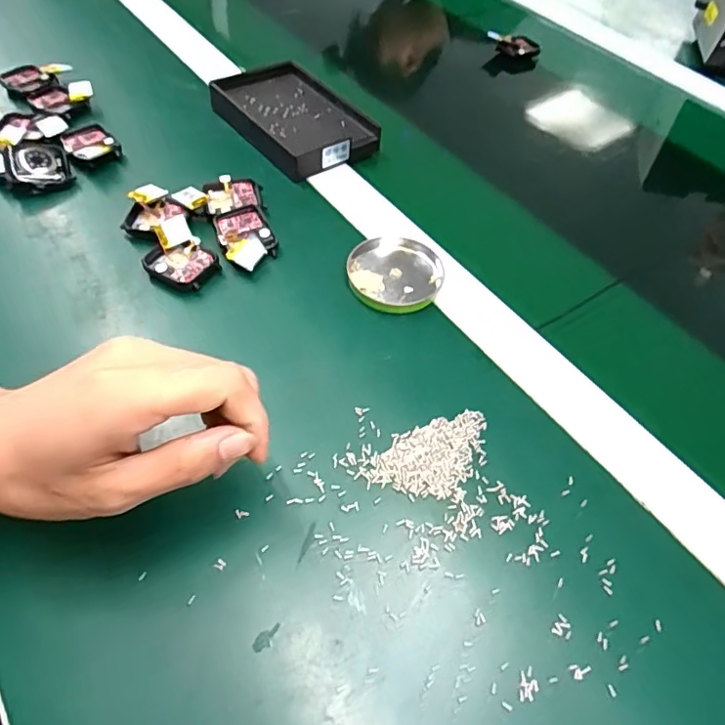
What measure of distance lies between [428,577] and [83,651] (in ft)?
0.510

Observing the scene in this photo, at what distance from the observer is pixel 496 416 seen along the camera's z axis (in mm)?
319

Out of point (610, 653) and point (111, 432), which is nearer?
point (111, 432)

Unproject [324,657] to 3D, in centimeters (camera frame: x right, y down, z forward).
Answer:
(-1.7, 13.1, 24.2)

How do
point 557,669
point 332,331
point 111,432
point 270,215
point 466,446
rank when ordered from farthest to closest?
point 270,215 → point 332,331 → point 466,446 → point 557,669 → point 111,432

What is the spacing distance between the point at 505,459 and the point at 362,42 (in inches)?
50.01

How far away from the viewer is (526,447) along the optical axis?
30.8cm

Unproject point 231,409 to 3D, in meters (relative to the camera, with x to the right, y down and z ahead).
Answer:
(-0.053, 0.019, 0.219)

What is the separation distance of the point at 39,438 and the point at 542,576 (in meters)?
0.231

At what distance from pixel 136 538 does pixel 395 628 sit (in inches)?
5.16

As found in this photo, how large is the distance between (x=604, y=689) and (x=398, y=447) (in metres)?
0.144

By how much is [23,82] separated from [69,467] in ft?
1.436

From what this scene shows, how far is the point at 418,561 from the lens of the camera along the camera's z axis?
268 millimetres

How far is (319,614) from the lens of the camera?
251 millimetres

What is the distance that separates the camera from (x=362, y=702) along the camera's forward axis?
0.763ft

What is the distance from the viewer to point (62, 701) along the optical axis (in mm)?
221

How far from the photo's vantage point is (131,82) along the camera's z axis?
0.498 meters

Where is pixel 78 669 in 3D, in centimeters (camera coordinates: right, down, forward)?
(-11.9, 12.9, 22.9)

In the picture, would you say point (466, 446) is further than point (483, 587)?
Yes

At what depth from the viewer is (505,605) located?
0.847 feet

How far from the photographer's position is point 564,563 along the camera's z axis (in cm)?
27.1

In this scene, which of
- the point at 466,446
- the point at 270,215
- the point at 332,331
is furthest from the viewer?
the point at 270,215

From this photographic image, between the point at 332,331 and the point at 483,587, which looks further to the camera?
the point at 332,331
